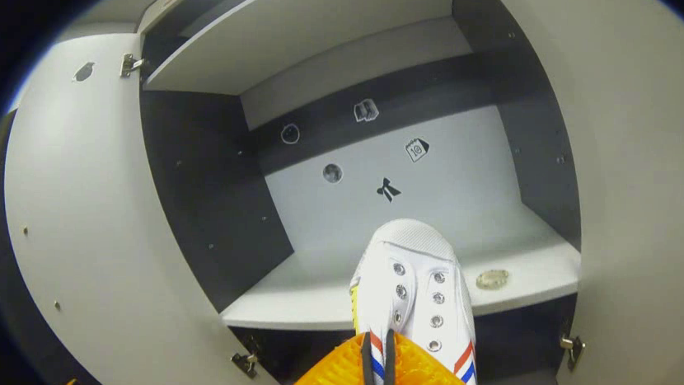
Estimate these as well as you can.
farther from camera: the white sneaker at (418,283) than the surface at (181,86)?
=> No.
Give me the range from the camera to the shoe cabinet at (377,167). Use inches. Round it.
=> ~18 in.
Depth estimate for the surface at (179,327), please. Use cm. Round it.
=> ~26 cm.
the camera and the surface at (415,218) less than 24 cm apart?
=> No.
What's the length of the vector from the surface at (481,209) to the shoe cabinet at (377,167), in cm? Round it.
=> ~20 cm.
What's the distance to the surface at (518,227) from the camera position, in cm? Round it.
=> ~31 cm.
